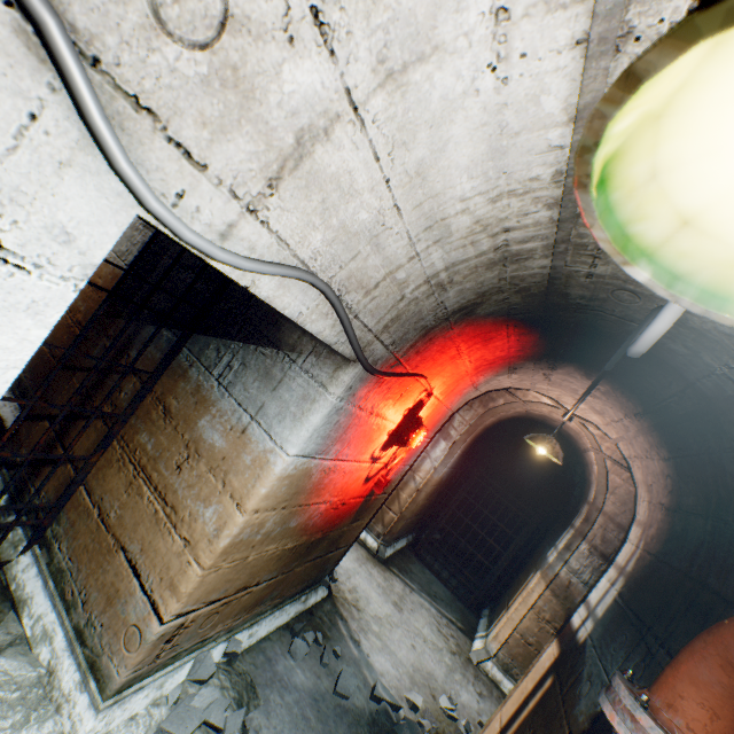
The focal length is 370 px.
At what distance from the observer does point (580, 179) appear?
515 millimetres

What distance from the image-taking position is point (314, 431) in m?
1.73

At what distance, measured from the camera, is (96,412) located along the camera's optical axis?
1.97 meters

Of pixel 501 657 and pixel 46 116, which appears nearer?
pixel 46 116

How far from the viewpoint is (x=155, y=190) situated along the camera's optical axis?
27.4 inches

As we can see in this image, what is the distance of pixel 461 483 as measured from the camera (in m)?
7.55

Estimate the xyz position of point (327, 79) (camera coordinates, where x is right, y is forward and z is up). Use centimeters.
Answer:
(-8, 73, 57)

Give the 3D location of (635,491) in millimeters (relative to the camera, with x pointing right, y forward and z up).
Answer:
(2263, 3088, -1047)

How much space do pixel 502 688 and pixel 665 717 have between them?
4.26 m

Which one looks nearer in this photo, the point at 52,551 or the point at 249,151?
the point at 249,151

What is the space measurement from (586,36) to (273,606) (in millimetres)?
3497

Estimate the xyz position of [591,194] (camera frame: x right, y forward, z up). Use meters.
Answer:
(0.32, 0.53, 0.25)

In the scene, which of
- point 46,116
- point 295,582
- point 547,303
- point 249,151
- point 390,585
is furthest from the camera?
point 390,585

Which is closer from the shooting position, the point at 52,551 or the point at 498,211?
the point at 498,211

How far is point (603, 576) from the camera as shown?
112 inches

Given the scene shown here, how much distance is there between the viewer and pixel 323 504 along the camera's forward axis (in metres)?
2.39

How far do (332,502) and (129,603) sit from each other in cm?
118

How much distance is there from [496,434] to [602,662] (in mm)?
5004

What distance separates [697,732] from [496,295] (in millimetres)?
1637

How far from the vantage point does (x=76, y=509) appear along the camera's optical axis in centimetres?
208

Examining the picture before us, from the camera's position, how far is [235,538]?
175cm

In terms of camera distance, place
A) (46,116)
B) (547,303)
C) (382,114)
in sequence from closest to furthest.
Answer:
(46,116) → (382,114) → (547,303)

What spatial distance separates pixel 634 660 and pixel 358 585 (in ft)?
10.1
